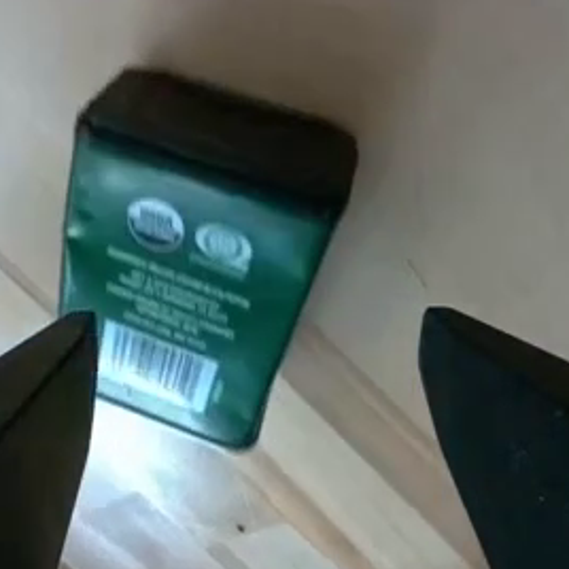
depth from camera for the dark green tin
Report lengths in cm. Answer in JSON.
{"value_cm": 14.9}

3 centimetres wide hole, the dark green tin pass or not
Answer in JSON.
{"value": false}

